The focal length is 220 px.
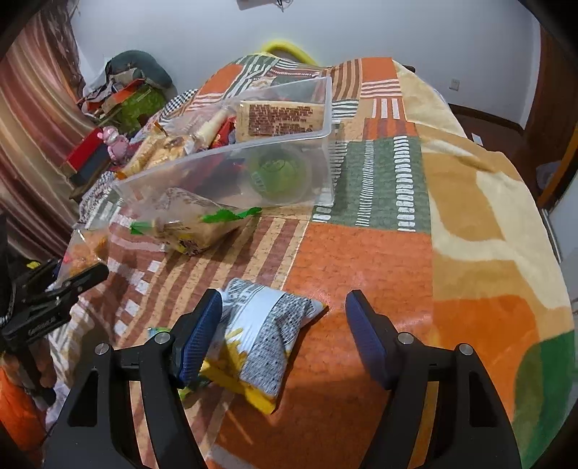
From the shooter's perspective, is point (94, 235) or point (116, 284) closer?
point (94, 235)

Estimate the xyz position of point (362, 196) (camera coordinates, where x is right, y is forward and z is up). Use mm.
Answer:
(71, 186, 38)

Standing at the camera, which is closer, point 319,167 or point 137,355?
point 137,355

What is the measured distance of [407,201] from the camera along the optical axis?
165mm

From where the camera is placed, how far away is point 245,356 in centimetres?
9.3

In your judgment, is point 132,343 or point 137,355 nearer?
point 137,355

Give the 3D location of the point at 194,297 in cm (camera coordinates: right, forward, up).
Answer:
(-6.9, 16.3, -4.6)

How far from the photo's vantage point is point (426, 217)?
152mm

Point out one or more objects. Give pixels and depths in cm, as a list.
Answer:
- green strip (224, 216): 15.3 cm
- grey-and-white snack pouch (264, 336): 9.7 cm
- round green-lidded tub (278, 171): 16.6 cm

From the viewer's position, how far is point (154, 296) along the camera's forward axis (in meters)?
0.174

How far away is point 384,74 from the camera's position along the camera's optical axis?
0.417m

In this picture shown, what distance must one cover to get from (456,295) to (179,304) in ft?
0.673

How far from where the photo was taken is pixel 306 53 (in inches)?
42.49

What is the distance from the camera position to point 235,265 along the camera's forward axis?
0.563ft

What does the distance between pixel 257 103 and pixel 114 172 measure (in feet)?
3.209

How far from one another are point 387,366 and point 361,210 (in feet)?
0.458

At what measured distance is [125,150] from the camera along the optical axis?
855 mm

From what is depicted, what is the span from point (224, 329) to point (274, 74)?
767mm
